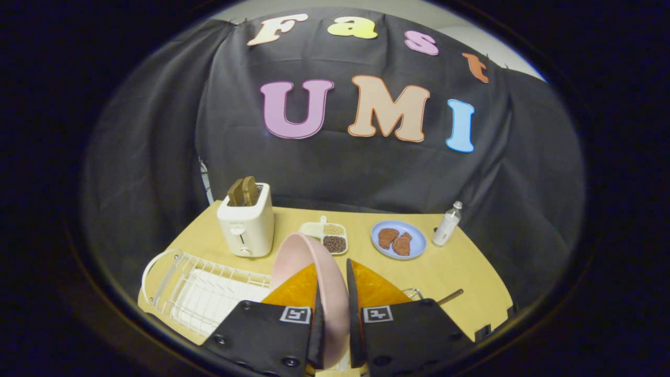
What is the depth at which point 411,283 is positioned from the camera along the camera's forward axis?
15.48 inches

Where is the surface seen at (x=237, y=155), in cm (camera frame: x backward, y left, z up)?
(-70.1, 49.1, 22.1)

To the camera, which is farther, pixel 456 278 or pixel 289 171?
pixel 289 171

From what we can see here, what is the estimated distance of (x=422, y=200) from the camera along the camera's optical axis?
0.800 m

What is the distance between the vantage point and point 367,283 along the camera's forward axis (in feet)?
0.334

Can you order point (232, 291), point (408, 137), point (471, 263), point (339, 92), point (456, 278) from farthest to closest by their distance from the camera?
point (408, 137), point (339, 92), point (471, 263), point (456, 278), point (232, 291)

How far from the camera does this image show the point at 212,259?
1.257 feet

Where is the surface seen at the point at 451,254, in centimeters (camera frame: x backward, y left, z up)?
(-49.9, -41.1, -24.9)

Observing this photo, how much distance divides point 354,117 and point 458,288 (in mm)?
820

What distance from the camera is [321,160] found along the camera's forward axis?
2.427ft

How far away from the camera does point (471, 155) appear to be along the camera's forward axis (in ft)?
2.171

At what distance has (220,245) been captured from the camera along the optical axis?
45.1 cm

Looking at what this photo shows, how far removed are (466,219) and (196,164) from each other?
4.983 feet

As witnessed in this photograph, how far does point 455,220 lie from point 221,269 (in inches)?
29.78

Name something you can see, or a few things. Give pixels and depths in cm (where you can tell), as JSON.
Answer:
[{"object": "white wire dish rack", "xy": [193, 294]}, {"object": "wooden table", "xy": [460, 272], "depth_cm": 41.1}, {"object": "round pink plate", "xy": [306, 256]}, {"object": "blue dish", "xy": [399, 240], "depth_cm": 54.8}, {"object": "cream toaster", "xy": [246, 225], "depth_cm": 38.1}, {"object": "cloth wall", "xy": [157, 157]}]

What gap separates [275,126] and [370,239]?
0.660 metres

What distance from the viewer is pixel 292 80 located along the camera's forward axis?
56.3 cm

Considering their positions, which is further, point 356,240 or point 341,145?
point 341,145
